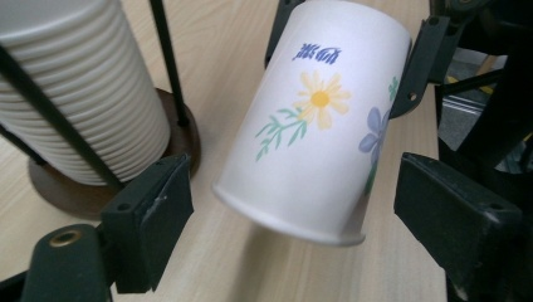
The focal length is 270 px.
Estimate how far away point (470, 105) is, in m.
1.164
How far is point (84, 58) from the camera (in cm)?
10.5
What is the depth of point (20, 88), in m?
0.086
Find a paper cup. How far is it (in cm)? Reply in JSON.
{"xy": [294, 180], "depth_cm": 7.8}
